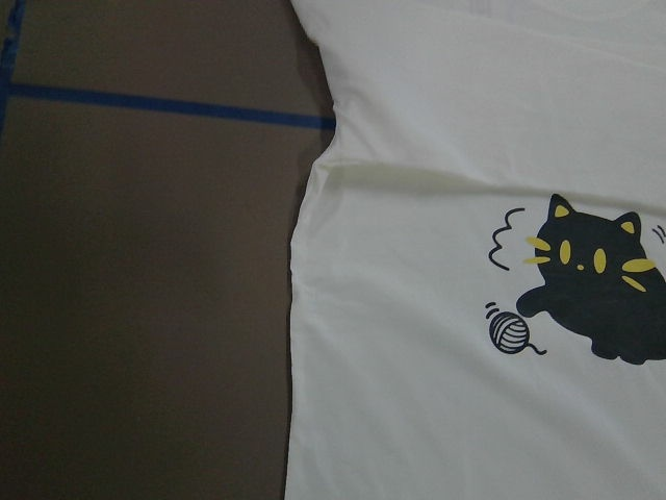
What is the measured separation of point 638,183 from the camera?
394mm

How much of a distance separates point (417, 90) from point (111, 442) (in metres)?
0.323

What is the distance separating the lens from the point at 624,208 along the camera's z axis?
0.389 meters

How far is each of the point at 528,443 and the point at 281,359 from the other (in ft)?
0.605

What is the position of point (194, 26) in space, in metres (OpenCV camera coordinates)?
(-0.102, -0.165, 0.353)

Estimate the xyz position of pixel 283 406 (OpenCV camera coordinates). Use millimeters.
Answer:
(-33, 102, 321)

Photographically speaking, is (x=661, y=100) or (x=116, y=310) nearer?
(x=116, y=310)

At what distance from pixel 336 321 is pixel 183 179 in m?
0.143

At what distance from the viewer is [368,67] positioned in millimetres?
368

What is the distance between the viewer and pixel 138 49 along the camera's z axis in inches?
13.51

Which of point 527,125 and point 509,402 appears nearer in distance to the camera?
point 509,402

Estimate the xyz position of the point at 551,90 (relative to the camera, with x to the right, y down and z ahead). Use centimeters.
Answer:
(17.7, -13.3, 39.4)

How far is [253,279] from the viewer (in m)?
0.330

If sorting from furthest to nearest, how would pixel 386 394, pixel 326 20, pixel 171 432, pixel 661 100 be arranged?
pixel 661 100
pixel 326 20
pixel 386 394
pixel 171 432

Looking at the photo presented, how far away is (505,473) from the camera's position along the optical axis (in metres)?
0.335

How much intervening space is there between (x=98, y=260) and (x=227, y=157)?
110 mm

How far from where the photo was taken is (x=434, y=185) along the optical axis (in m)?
0.360

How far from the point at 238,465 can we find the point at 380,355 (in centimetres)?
11.6

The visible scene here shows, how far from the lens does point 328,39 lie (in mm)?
368

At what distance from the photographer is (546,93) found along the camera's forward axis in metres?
0.393

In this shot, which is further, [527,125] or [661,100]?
[661,100]

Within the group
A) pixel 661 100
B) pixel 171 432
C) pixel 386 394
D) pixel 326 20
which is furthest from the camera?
pixel 661 100

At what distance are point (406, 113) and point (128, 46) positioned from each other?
0.206 meters
